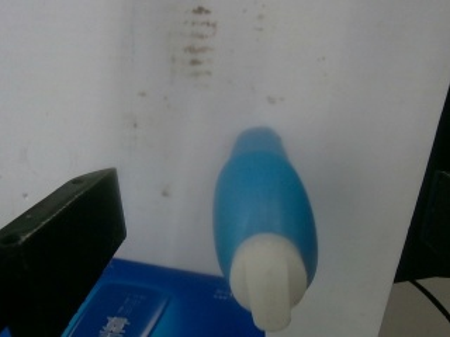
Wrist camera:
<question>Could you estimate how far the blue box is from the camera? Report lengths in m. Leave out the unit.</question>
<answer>0.278</answer>
